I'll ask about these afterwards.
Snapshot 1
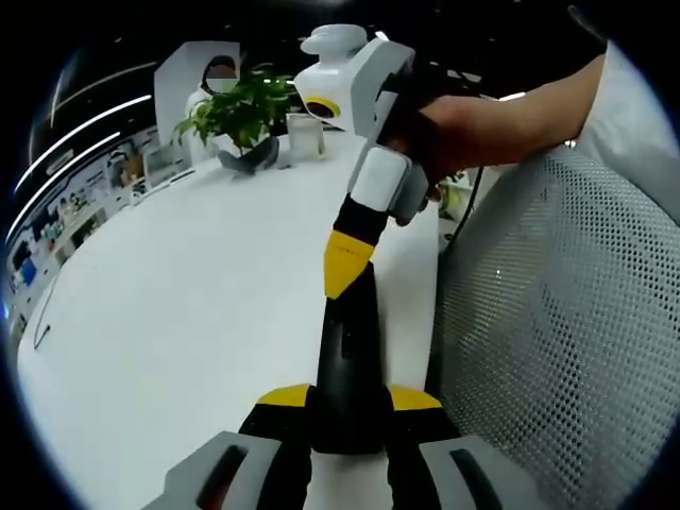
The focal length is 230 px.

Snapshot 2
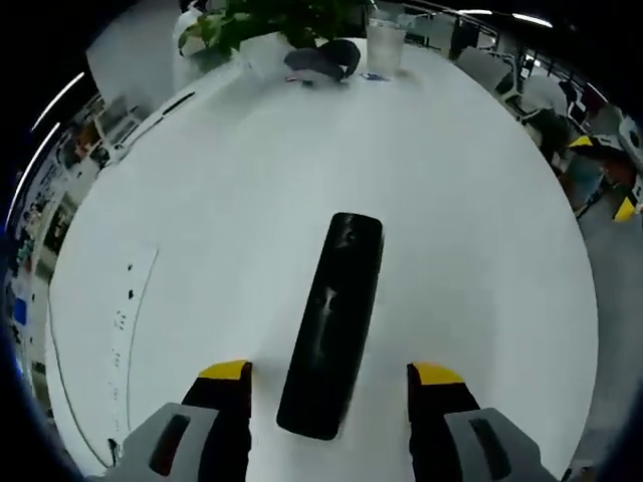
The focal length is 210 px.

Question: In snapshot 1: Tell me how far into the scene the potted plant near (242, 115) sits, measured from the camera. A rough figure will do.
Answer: 44 cm, roughly.

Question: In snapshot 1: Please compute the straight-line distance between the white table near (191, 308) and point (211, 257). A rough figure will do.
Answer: Estimated: 8 cm.

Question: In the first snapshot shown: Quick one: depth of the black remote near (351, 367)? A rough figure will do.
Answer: It's 12 cm away.

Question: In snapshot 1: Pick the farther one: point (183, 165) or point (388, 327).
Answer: Point (183, 165) is farther.

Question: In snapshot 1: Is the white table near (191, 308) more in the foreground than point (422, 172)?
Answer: no

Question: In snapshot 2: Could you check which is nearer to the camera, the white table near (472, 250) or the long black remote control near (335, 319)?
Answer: The long black remote control is nearer the lens.

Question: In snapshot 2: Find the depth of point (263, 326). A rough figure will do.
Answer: 14 cm or so.

